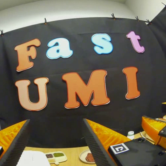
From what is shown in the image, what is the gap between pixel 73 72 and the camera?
0.82 metres

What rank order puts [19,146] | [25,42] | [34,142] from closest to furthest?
[19,146] → [34,142] → [25,42]

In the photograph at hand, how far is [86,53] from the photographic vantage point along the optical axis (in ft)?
2.82

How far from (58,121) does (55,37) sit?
0.85 metres

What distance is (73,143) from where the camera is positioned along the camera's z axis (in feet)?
2.53

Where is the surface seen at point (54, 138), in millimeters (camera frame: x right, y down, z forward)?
(-214, 546, 771)

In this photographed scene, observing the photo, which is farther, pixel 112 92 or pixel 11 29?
pixel 11 29

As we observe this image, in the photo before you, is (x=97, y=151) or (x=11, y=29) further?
(x=11, y=29)

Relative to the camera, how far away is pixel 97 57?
33.81 inches

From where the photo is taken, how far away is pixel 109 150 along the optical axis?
0.08m

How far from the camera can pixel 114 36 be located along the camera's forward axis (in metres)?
0.91

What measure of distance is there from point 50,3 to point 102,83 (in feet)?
5.58

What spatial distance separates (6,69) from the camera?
818 mm

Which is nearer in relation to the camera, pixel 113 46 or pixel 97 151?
pixel 97 151

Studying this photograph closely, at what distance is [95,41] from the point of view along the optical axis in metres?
0.89

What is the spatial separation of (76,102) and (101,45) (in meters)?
0.58

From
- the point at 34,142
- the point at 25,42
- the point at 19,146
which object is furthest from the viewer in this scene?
the point at 25,42

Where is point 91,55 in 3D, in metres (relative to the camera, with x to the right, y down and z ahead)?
(0.076, -0.262, 0.860)

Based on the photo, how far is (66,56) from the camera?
0.85m

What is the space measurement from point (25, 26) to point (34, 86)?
0.85 meters

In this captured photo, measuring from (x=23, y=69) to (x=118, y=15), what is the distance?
1.63 meters

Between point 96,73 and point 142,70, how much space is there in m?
0.46

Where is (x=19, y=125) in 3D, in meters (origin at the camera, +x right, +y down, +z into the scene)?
(-0.082, 0.068, 0.114)
